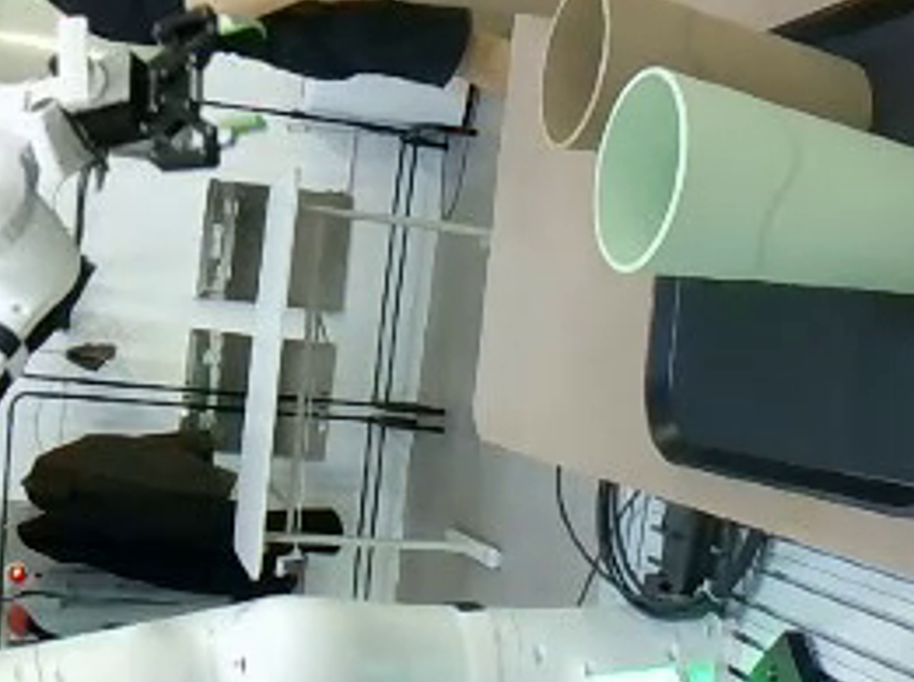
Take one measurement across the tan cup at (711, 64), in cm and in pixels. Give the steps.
Real size ~ 16.4 cm
Edge pixels: (544, 64), (856, 64)
Size in pixels = 856 - 544 = 312 px
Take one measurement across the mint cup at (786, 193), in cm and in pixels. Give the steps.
Real size ~ 7.3 cm
Edge pixels: (780, 280), (793, 109)
Size in pixels = sqrt((793 - 780)**2 + (280 - 109)**2) = 171 px
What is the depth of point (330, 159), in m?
4.458
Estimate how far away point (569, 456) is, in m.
0.988
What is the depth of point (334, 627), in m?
0.958
